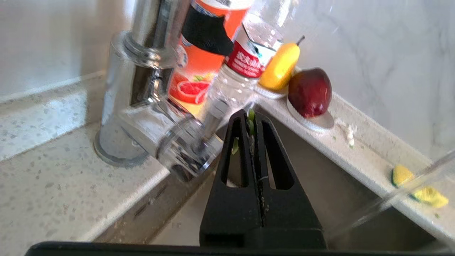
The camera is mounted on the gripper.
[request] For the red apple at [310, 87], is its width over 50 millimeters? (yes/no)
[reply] Yes.
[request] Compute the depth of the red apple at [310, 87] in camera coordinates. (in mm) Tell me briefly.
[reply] Approximately 418 millimeters.
